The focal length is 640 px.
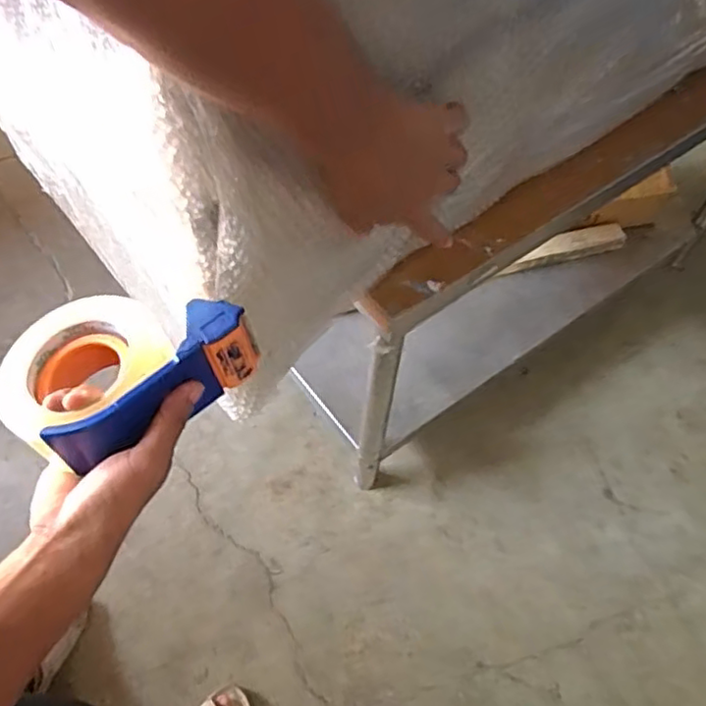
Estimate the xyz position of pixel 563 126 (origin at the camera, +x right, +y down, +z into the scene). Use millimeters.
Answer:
(234, -253, 738)

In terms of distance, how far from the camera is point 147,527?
4.172ft

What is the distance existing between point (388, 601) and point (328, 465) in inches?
12.22

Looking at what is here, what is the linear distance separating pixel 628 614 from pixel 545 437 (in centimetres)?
39.3

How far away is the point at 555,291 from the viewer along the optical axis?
1.51 m

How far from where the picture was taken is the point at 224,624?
121.1 cm

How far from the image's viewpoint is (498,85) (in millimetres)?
543

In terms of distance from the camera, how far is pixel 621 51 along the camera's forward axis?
68.0 cm

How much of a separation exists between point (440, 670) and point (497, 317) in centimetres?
73.4

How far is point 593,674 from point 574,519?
11.78 inches

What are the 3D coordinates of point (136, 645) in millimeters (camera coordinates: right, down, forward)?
(-405, 548, 1166)

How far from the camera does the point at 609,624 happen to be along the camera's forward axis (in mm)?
1251

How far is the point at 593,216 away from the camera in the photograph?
61.51 inches

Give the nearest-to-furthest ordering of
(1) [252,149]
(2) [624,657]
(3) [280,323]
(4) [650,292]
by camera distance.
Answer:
(1) [252,149]
(3) [280,323]
(2) [624,657]
(4) [650,292]

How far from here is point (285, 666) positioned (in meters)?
1.19

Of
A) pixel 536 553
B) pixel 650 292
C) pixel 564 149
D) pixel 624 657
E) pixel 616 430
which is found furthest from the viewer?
pixel 650 292

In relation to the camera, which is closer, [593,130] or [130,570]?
[593,130]

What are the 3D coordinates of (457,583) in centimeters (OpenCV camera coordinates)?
(20.4, 46.0, 128.1)

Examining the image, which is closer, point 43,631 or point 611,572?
point 43,631

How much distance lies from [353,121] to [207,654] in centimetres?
111.9

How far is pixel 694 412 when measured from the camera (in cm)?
150.8

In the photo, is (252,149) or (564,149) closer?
(252,149)

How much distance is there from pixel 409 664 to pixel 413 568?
17.7 centimetres
